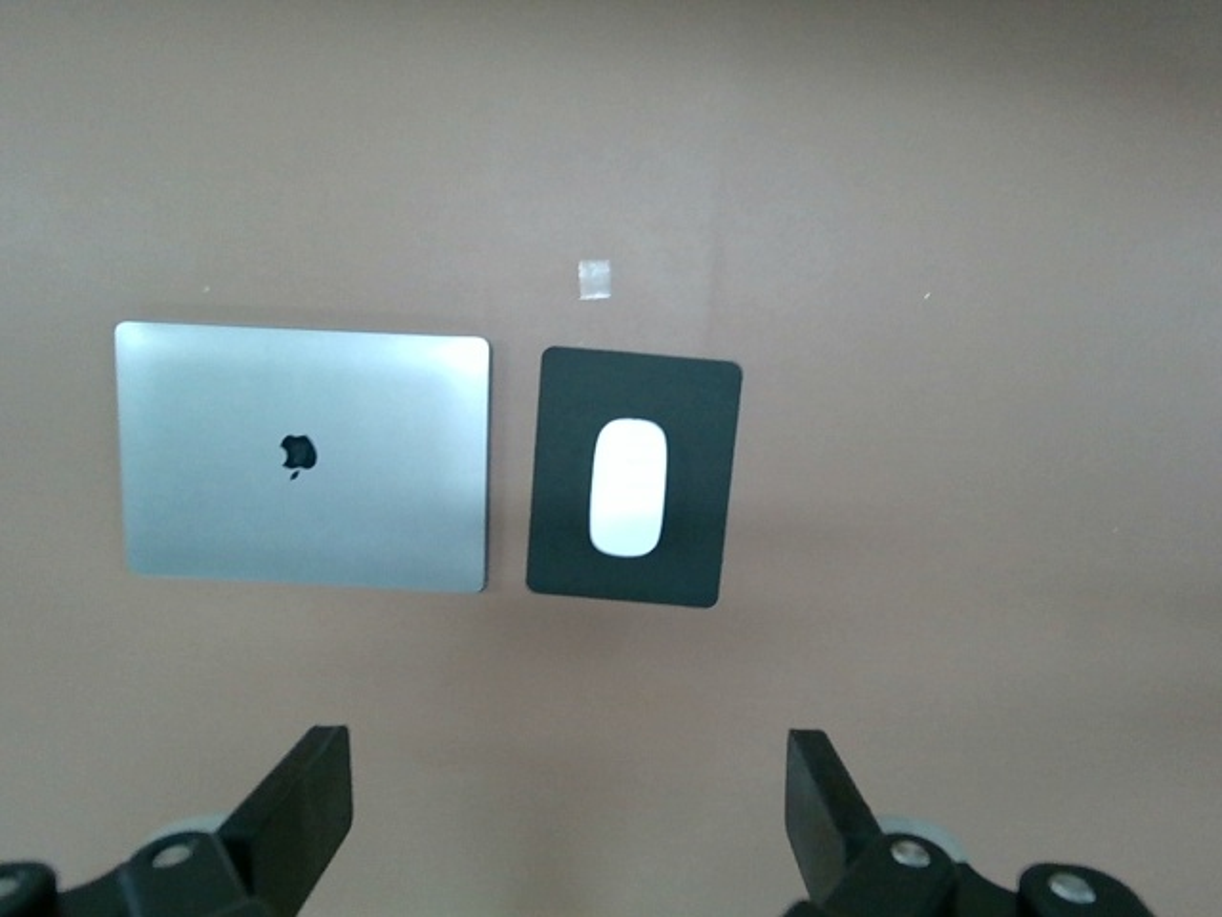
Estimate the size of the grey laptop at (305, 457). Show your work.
Actual size ≈ 30.4 cm
Endpoints: (121, 449), (485, 465)
Apparent size = √((485 − 121)² + (465 − 449)²) = 364 px
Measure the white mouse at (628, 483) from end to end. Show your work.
Actual size ≈ 11.5 cm
Endpoints: (624, 557), (632, 420)
Apparent size = √((632 − 624)² + (557 − 420)²) = 137 px
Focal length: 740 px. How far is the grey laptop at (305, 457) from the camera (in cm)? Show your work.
Distance = focal length × actual size ÷ apparent size = 740 × 30.4 ÷ 364 = 61.8 cm
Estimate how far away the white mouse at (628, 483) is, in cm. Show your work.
Distance = focal length × actual size ÷ apparent size = 740 × 11.5 ÷ 137 = 62.1 cm
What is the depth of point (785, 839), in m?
0.66
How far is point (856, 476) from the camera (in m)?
0.61
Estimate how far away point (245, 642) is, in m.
0.64
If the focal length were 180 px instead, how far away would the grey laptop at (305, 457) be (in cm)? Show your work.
Distance = focal length × actual size ÷ apparent size = 180 × 30.4 ÷ 364 = 15.0 cm
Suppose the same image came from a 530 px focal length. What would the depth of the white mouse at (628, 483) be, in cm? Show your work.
Distance = focal length × actual size ÷ apparent size = 530 × 11.5 ÷ 137 = 44.5 cm
